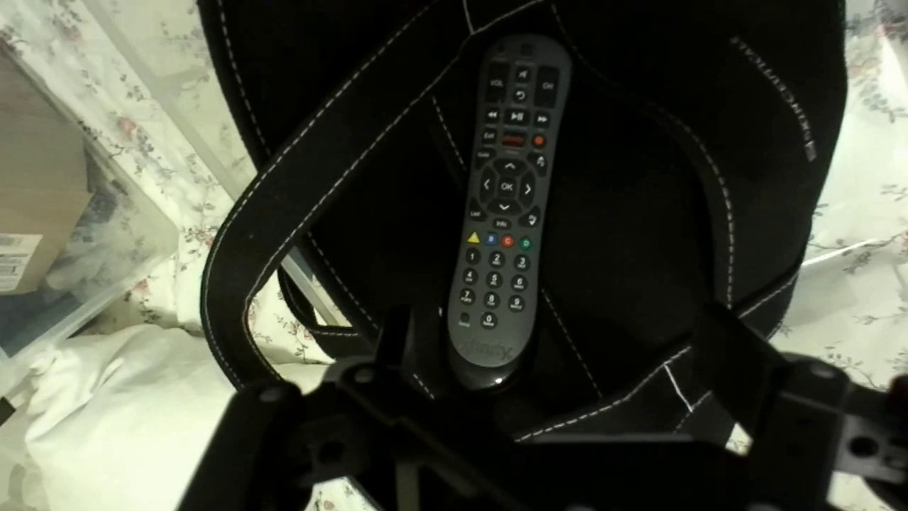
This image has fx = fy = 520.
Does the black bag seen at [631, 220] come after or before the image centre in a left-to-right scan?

after

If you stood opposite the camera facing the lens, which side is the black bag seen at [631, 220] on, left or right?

left

